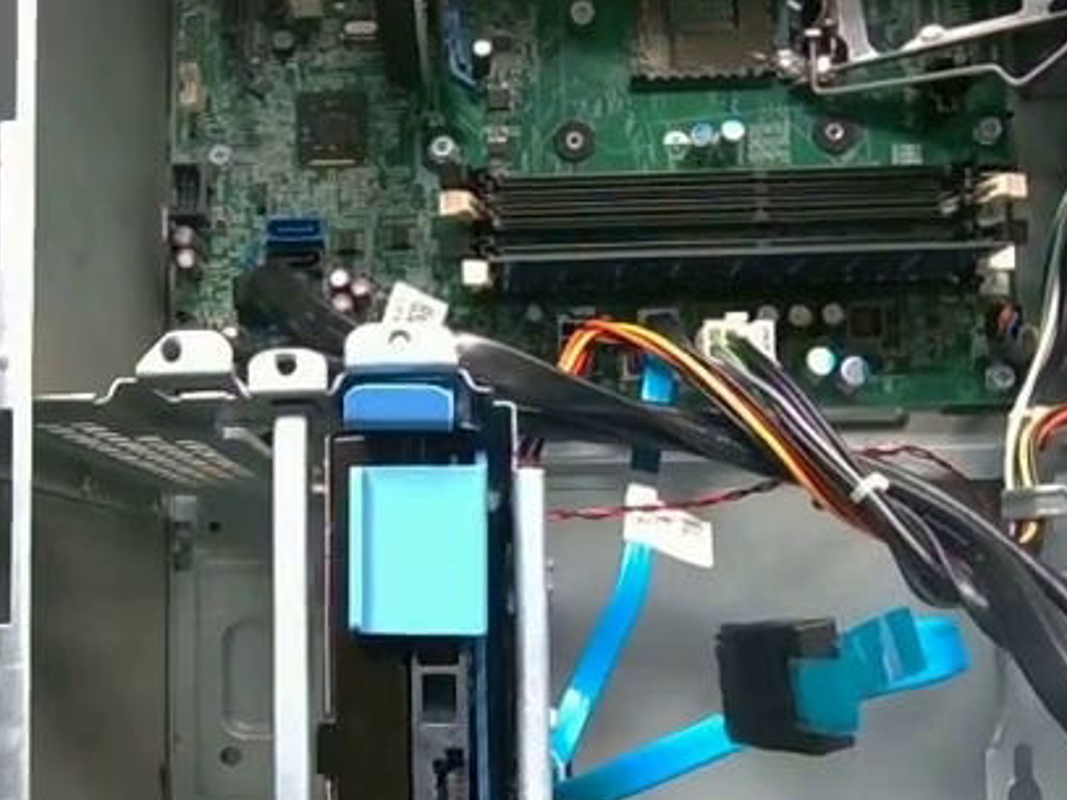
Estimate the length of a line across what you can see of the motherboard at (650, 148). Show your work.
Physical span ≈ 24.4 cm
Endpoints: (170, 142), (1011, 154)
Span in pixels = √((1011 − 170)² + (154 − 142)²) = 841 px
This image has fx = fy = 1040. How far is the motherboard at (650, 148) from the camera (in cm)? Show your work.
Distance from the camera = focal length × physical span ÷ span in pixels = 1040 × 24.4 ÷ 841 = 30.2 cm
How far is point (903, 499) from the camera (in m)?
0.240
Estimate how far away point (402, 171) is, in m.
0.307
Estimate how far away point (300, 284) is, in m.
0.247
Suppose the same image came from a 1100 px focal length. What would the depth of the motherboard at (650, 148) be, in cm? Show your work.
Distance from the camera = focal length × physical span ÷ span in pixels = 1100 × 24.4 ÷ 841 = 31.9 cm
